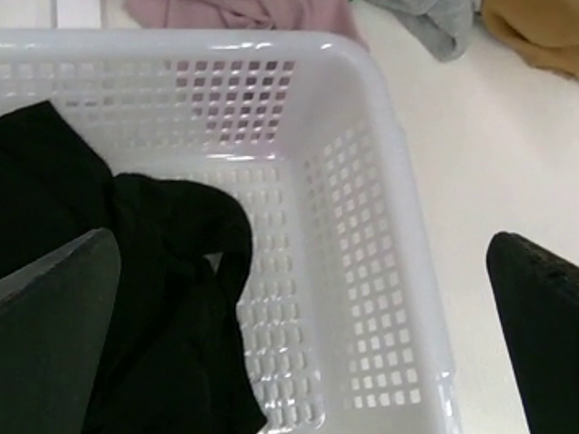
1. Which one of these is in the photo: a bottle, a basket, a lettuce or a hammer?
Basket
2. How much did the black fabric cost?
I can't tell from the photo.
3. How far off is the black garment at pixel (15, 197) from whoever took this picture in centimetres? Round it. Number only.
32
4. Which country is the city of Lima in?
Peru
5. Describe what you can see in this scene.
A white plastic basket with a grid of holes sits on a white surface, with black fabric inside it. Pink, grey and mustard-brown fabrics lie beyond the basket, and dark gripper fingers show at the left and right edges.
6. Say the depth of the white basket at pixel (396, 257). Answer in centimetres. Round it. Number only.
35
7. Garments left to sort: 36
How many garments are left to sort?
36 garments
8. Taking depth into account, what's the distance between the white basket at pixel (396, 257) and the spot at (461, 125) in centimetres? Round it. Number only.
19
